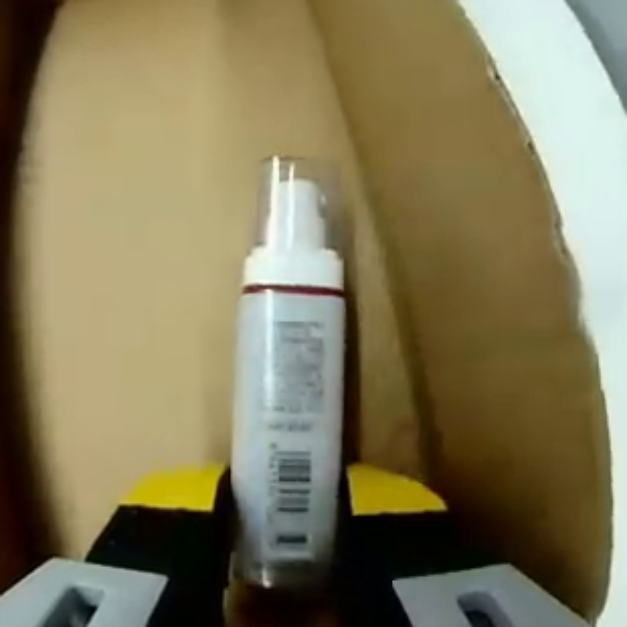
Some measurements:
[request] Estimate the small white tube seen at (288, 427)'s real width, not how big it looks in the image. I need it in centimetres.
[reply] 2.7 centimetres
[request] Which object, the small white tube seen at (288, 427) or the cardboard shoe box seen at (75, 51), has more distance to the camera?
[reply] The cardboard shoe box
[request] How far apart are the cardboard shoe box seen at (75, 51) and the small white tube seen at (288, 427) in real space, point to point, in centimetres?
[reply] 17.8 centimetres
